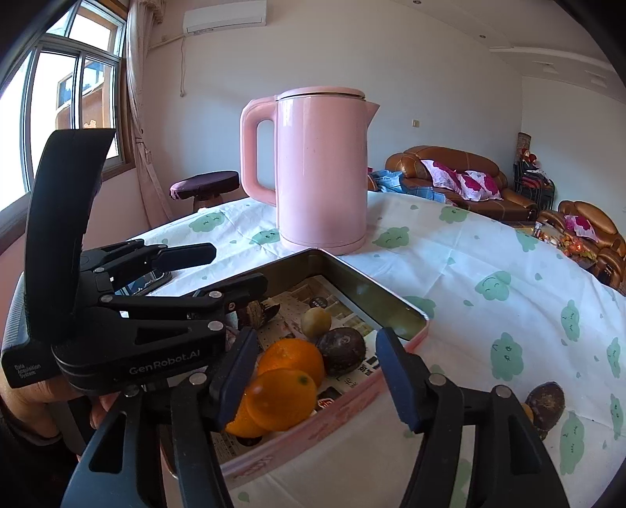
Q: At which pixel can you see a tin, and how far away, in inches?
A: column 407, row 312, 7 inches
